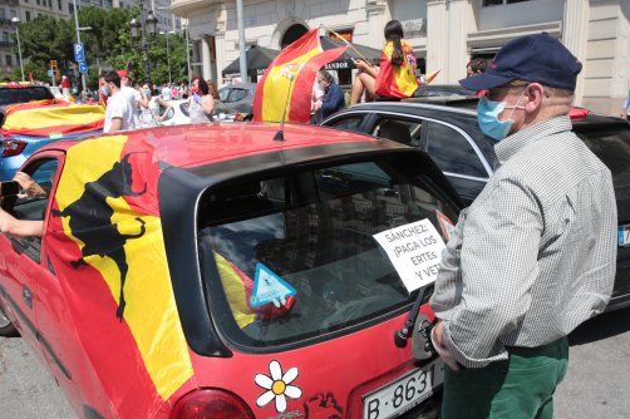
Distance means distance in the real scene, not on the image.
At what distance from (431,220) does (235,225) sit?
89cm

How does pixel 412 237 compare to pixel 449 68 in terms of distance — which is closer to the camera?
pixel 412 237

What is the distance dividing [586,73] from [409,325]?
15870mm

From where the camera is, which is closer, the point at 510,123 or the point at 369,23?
the point at 510,123

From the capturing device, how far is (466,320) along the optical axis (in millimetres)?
1465

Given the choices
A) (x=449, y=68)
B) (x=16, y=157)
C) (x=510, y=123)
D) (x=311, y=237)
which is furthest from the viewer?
(x=449, y=68)

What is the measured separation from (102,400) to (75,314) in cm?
41

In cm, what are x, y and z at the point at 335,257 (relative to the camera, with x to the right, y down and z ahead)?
(8, 19, 211)

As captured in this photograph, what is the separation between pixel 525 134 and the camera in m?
1.57

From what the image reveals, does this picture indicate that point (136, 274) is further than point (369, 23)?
No

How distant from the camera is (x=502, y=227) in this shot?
1.43 m

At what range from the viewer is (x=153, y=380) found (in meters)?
1.71

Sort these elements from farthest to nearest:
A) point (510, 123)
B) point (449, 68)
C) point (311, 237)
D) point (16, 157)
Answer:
1. point (449, 68)
2. point (16, 157)
3. point (311, 237)
4. point (510, 123)

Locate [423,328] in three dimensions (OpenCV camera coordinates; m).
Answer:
(0.41, 0.45, 2.03)

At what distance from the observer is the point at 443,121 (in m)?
4.12

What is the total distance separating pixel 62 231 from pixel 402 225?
1521 millimetres

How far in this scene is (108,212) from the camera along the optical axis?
212 centimetres

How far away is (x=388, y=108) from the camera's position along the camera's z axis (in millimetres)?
4656

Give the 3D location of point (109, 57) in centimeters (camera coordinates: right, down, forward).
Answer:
(-2667, -1980, 6934)

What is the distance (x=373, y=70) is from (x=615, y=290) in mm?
3735

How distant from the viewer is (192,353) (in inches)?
65.4

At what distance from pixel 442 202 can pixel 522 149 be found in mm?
935

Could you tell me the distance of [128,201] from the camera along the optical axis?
2.03m
